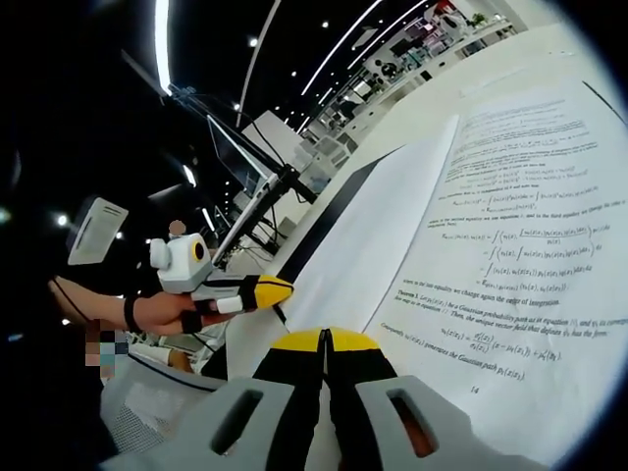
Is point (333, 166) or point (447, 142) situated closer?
point (447, 142)

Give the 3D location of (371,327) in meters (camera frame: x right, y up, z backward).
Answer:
(0.029, -0.051, -0.112)

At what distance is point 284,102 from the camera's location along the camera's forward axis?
455.0cm

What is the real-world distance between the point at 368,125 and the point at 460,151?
8.625 ft

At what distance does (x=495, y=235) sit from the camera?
7.8cm

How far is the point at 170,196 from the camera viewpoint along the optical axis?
1352 millimetres

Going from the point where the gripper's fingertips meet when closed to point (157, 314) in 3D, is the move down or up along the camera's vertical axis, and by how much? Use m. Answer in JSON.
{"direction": "down", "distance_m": 0.041}

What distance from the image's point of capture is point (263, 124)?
423.1 cm

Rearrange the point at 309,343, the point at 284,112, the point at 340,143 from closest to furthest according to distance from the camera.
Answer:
the point at 309,343 < the point at 340,143 < the point at 284,112

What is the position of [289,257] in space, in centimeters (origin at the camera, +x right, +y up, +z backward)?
(-6.1, -3.3, -39.0)

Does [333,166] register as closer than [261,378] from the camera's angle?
No

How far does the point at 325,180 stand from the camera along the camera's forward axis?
3.985 m

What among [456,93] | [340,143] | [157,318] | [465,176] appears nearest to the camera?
[465,176]

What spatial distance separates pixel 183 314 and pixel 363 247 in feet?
0.817

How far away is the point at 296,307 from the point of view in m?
0.213

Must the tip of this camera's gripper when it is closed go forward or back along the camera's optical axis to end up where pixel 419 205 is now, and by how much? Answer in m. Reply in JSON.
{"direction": "forward", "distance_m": 0.028}

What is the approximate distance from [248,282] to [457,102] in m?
0.434

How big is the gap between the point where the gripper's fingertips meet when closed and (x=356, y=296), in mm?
35

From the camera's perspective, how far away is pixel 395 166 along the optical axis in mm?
263

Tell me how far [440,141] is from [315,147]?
135.57 inches

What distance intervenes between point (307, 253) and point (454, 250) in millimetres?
245

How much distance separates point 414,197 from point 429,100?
0.420 meters

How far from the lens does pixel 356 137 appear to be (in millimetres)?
2607

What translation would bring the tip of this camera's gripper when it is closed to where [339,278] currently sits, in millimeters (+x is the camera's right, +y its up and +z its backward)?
(11, 27, -61)

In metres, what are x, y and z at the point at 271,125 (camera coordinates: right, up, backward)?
(-1.201, 2.722, -4.279)

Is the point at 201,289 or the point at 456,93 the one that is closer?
the point at 201,289

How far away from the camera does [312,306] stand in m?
0.188
